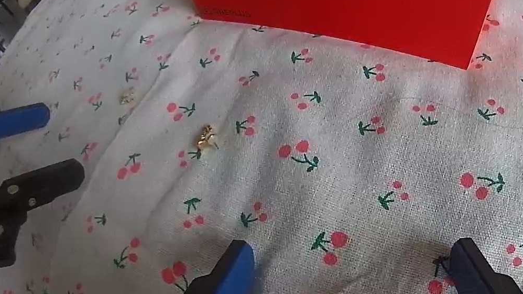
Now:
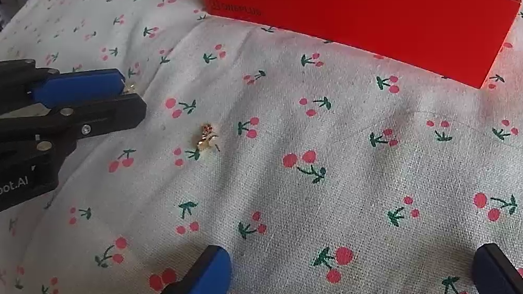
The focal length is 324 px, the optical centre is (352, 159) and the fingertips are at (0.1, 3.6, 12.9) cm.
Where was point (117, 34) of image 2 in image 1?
[115, 46]
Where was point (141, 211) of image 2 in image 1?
[151, 212]
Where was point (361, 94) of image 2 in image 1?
[349, 85]
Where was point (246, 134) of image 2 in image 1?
[244, 132]
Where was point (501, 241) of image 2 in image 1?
[490, 219]
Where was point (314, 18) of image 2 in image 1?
[301, 15]
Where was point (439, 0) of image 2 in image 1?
out of view
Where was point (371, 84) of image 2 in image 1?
[358, 74]
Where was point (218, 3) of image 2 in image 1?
[209, 8]
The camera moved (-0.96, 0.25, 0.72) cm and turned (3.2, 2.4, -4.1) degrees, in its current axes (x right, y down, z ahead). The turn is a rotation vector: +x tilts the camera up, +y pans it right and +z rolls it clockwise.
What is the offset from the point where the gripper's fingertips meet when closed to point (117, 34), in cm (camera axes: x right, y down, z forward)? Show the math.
Match in image 1: (115, 46)
Lens distortion: too large to triangulate
Depth: about 16.2 cm
Right of the camera: about -15.7 cm
Down from the camera: about -8.3 cm
From the fingertips = (right, down, depth) - fingertips = (-15.7, -8.3, 16.2) - (0.1, 3.6, 12.9) = (-15.8, -11.9, 3.3) cm
Would the fingertips close on that exact spot? no
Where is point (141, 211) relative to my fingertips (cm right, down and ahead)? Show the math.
Match in image 1: (151, 212)
Lens distortion: too large to triangulate
Depth: about 11.2 cm
Right of the camera: about -8.7 cm
Down from the camera: about 2.2 cm
From the fingertips = (right, down, depth) - fingertips = (-8.7, 2.2, 11.2) - (0.1, 3.6, 12.9) = (-8.8, -1.4, -1.7) cm
Would the fingertips close on that exact spot? no
